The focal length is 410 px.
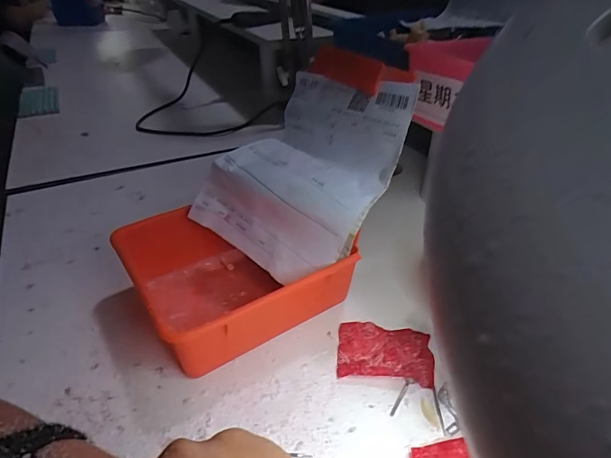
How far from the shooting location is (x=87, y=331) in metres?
0.364

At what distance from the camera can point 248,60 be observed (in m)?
0.861

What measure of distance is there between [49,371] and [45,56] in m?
1.167

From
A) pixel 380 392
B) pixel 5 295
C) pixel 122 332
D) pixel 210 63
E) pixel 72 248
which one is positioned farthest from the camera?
pixel 210 63

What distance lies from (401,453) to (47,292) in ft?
1.140

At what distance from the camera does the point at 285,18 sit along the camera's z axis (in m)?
0.847

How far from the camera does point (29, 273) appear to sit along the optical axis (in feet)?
1.385

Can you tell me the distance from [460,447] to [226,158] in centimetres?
29.4

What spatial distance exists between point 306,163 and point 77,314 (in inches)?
9.73

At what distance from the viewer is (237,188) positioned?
1.218ft

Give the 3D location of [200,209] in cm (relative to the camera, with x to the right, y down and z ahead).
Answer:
(-9.9, -1.8, 39.1)

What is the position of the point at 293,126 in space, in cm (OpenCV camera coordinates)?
(-1.1, -10.1, 40.8)

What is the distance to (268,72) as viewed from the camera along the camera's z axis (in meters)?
0.867

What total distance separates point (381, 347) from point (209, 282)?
17.9 cm

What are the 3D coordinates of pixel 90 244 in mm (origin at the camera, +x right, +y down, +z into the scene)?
(-237, 17, 459)

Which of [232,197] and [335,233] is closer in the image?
[335,233]

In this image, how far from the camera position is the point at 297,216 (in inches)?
13.42

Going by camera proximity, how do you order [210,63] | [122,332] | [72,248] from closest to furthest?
[122,332] → [72,248] → [210,63]

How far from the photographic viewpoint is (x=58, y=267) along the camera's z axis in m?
0.431

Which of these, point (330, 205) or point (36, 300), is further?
point (36, 300)

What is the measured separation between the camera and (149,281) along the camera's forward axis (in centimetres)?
40.4

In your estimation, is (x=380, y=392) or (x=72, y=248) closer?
(x=380, y=392)

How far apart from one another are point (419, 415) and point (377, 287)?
14.4cm
